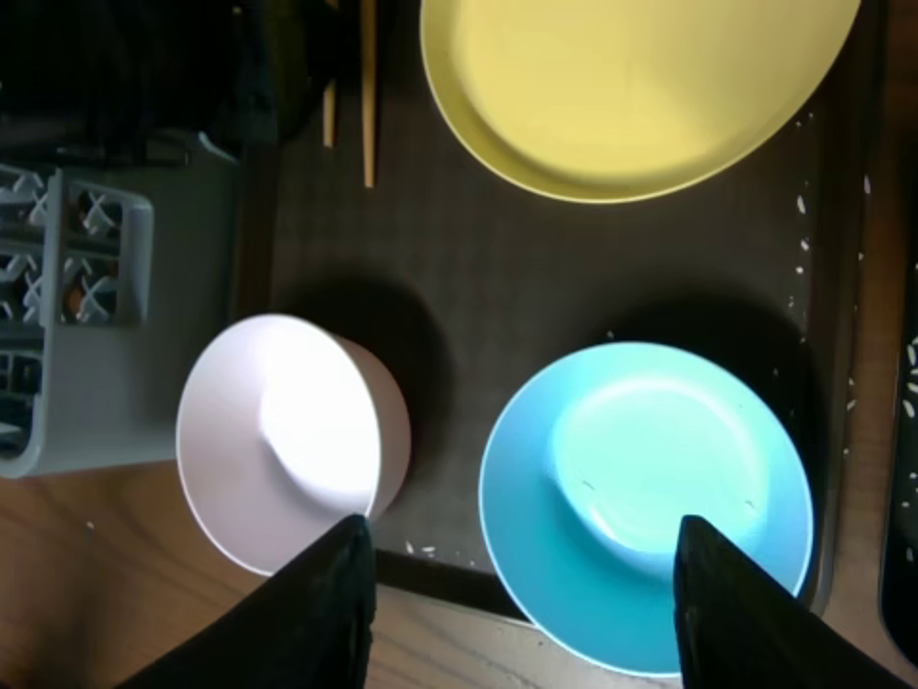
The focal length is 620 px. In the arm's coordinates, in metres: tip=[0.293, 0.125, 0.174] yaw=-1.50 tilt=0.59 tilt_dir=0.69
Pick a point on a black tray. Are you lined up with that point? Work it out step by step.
Black tray: at (473, 276)
Spot straight below the gripper: (671, 443)
Error right in the picture ≈ -0.094 m
Error up in the picture ≈ 0.075 m
Picture right, in the arm's axes = (cos(yaw), sin(yaw)) = (cos(-1.50), sin(-1.50)) = (0.071, -0.997)
Picture up, in the arm's axes = (-sin(yaw), cos(yaw)) = (0.997, 0.071)
Move = error right * picture right + error up * picture up = -0.094 * (0.071, -0.997) + 0.075 * (0.997, 0.071) = (0.068, 0.099) m
New position = tip + move = (0.293, 0.125) + (0.068, 0.099) = (0.361, 0.224) m
Length of the move = sqrt(0.068^2 + 0.099^2) = 0.120 m
Lined up (within 0.02 m)? 0.120 >= 0.02, so no
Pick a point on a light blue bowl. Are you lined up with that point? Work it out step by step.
Light blue bowl: at (639, 441)
Spot straight below the gripper: (671, 443)
Error right in the picture ≈ -0.014 m
Error up in the picture ≈ 0.000 m
Picture right, in the arm's axes = (cos(yaw), sin(yaw)) = (cos(-1.50), sin(-1.50)) = (0.071, -0.997)
Picture up, in the arm's axes = (-sin(yaw), cos(yaw)) = (0.997, 0.071)
Move = error right * picture right + error up * picture up = -0.014 * (0.071, -0.997) + 0.000 * (0.997, 0.071) = (-0.001, 0.014) m
New position = tip + move = (0.293, 0.125) + (-0.001, 0.014) = (0.292, 0.139) m
Length of the move = sqrt((-0.001)^2 + 0.014^2) = 0.014 m
Lined up (within 0.02 m)? 0.014 < 0.02, so yes
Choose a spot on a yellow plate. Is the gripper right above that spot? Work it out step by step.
Yellow plate: at (609, 96)
Spot straight below the gripper: (671, 443)
Error right in the picture ≈ -0.026 m
Error up in the picture ≈ 0.151 m
Picture right, in the arm's axes = (cos(yaw), sin(yaw)) = (cos(-1.50), sin(-1.50)) = (0.071, -0.997)
Picture up, in the arm's axes = (-sin(yaw), cos(yaw)) = (0.997, 0.071)
Move = error right * picture right + error up * picture up = -0.026 * (0.071, -0.997) + 0.151 * (0.997, 0.071) = (0.149, 0.037) m
New position = tip + move = (0.293, 0.125) + (0.149, 0.037) = (0.442, 0.162) m
Length of the move = sqrt(0.149^2 + 0.037^2) = 0.154 m
Lined up (within 0.02 m)? 0.154 >= 0.02, so no
